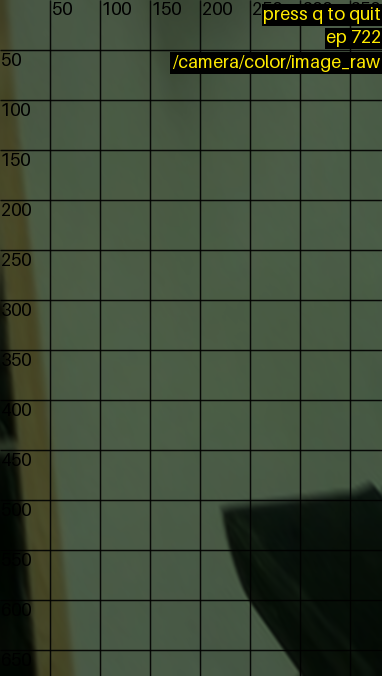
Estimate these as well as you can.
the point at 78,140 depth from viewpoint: 0.363 metres
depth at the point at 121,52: 0.325 metres
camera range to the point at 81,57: 0.362 metres
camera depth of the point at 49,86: 0.398 metres
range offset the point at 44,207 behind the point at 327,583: 0.332 metres
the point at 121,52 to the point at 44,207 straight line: 0.122 metres
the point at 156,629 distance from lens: 0.293 metres
